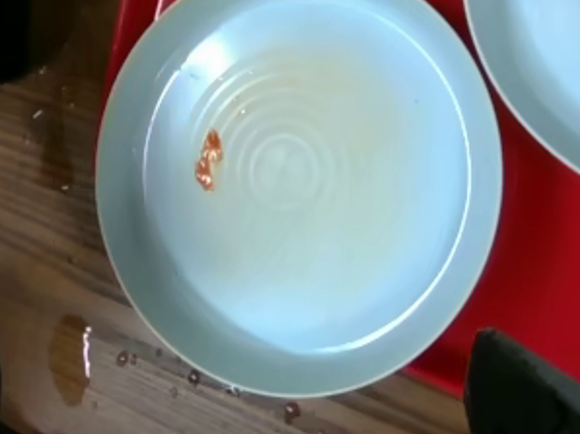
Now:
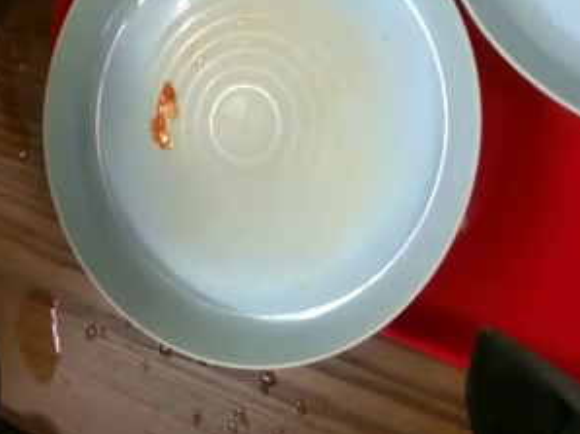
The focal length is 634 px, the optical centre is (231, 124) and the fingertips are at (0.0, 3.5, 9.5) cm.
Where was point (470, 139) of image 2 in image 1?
[491, 196]
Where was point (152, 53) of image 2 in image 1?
[199, 102]
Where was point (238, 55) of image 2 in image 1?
[279, 109]
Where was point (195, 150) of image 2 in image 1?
[236, 193]
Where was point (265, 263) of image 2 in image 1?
[296, 300]
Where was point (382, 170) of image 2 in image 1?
[409, 220]
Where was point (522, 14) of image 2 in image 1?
[540, 87]
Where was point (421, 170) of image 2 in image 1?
[445, 222]
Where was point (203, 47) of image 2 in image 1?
[247, 100]
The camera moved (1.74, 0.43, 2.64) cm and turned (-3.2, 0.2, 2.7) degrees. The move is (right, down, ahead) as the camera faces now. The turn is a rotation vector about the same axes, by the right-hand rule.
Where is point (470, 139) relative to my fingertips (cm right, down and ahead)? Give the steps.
Match in image 1: (491, 196)
Lens distortion: small
Corrected for the turn = (491, 196) rotated by (3.2, -0.2, -2.7) degrees = (490, 148)
Shift in x = 490 - 470 = 20 px
Pixels from centre = 490 - 231 = 259 px
Depth = (focal length × move right - pixels from centre × move ahead) / shift = (634 × 1.74 - 259 × 2.64) / 20 = (1103.16 - 683.76) / 20 = 419.4 / 20 = 21.0 cm
Right of the camera = (x - centre x) × depth / focal length = (470 - 231) × 21.0 / 634 = 7.9 cm
Down from the camera = (y - centre y) × depth / focal length = (139 - 124) × 21.0 / 634 = 0.5 cm
From the fingertips = (right, down, depth) - fingertips = (7.9, 0.5, 21.0) - (0.0, 3.5, 9.5) = (7.9, -3.0, 11.5) cm
Between the fingers? no
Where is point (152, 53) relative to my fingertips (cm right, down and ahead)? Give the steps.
Match in image 1: (199, 102)
Lens distortion: small
Corrected for the turn = (199, 102) rotated by (3.2, -0.2, -2.7) degrees = (195, 68)
Shift in x = 195 - 152 = 43 px
Pixels from centre = 195 - 231 = -36 px
Depth = (focal length × move right - pixels from centre × move ahead) / shift = (634 × 1.74 - (-36) × 2.64) / 43 = (1103.16 - (-95.04)) / 43 = 1198.2 / 43 = 27.9 cm
Right of the camera = (x - centre x) × depth / focal length = (152 - 231) × 27.9 / 634 = -3.5 cm
Down from the camera = (y - centre y) × depth / focal length = (53 - 124) × 27.9 / 634 = -3.1 cm
From the fingertips = (right, down, depth) - fingertips = (-3.5, -3.1, 27.9) - (0.0, 3.5, 9.5) = (-3.5, -6.6, 18.4) cm
Between the fingers? no
